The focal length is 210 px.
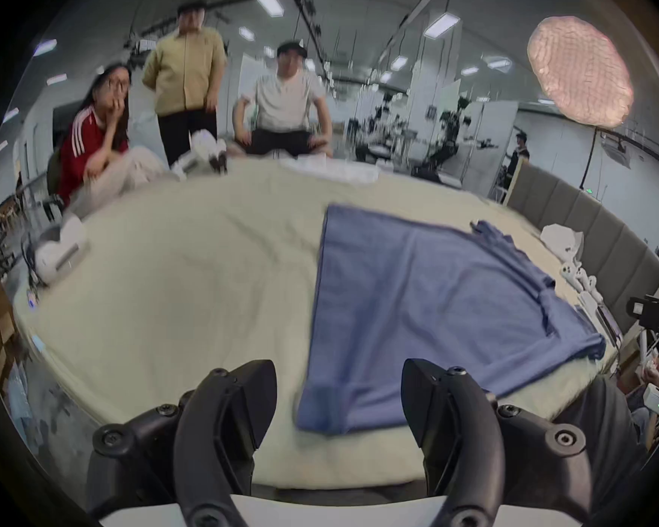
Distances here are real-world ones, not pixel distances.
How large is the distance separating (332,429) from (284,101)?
1656 mm

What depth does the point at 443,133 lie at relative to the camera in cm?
229.7

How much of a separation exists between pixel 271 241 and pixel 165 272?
0.188m

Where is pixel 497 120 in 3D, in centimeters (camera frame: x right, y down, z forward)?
(239.3, -210.5, 195.3)

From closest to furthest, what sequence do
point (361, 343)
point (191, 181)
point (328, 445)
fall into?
point (328, 445), point (361, 343), point (191, 181)

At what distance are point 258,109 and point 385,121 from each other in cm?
314.1

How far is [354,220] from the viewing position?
46.9cm

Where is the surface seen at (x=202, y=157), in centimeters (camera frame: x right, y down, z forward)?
(-50.9, -42.2, 68.8)

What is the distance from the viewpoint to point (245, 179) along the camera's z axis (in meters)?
0.677

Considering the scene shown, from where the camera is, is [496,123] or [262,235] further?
[496,123]

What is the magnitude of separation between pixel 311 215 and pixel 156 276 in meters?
0.335

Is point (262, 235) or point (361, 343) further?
point (262, 235)

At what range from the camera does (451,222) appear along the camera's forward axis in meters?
0.587

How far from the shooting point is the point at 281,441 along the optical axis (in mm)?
131

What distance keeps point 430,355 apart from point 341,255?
0.200 meters

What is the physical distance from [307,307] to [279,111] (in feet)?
4.917

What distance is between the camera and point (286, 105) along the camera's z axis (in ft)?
3.921

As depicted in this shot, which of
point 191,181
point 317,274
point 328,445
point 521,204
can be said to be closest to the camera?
point 328,445

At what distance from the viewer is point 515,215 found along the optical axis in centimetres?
91.7

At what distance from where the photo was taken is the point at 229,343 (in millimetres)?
203

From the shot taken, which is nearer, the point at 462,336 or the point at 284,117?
the point at 462,336

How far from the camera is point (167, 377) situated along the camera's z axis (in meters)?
0.156

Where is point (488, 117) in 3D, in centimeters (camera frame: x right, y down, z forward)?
(241.9, -228.3, 215.0)
